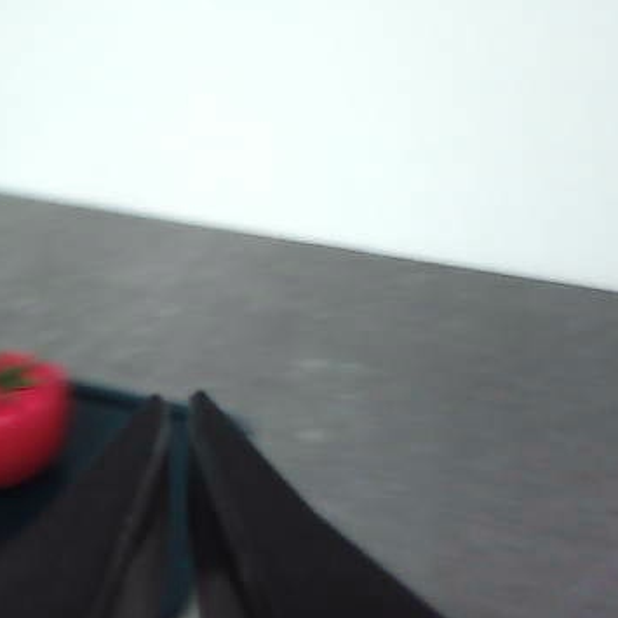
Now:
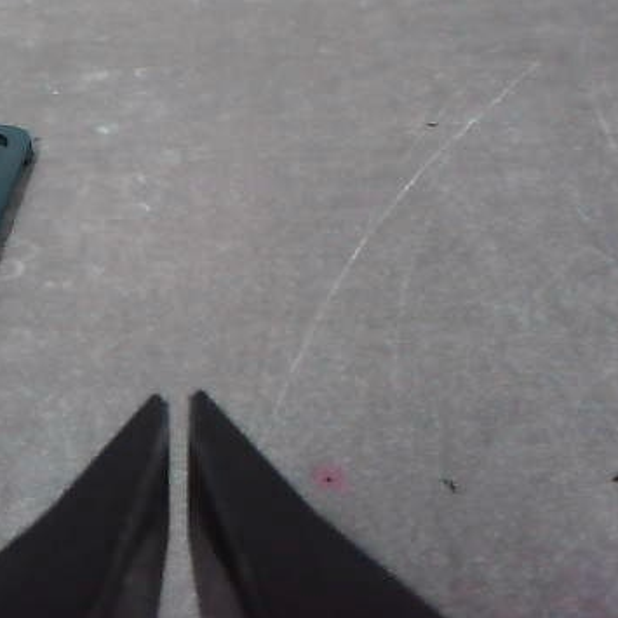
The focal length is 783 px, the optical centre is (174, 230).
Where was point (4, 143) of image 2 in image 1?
hidden
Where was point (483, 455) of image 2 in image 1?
out of view
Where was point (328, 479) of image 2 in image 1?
out of view
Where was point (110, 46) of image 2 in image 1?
[329, 328]
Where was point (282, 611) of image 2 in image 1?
on the gripper
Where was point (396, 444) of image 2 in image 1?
out of view
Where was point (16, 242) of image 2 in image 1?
hidden
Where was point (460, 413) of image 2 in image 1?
out of view
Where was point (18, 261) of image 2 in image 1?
hidden
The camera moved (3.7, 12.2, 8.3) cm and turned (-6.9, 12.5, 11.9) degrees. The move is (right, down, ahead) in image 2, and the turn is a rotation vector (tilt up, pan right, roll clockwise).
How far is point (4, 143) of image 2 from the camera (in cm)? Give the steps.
Same point in image 1: hidden, so can't triangulate
Depth ≈ 43.2 cm
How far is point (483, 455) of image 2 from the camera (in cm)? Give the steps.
Same point in image 1: out of view, so can't triangulate
Depth ≈ 25.2 cm
